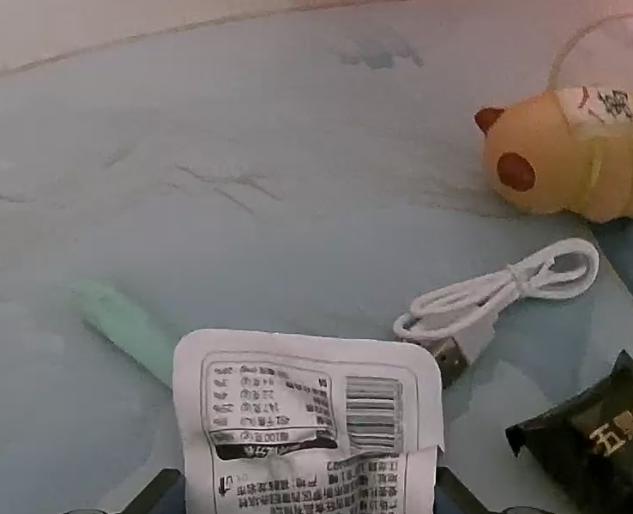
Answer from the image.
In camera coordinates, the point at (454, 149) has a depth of 9 inches.
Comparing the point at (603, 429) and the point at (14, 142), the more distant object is the point at (14, 142).
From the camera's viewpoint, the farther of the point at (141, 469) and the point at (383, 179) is the point at (383, 179).
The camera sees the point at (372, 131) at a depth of 9 inches.
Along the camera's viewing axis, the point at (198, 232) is 8 inches out.
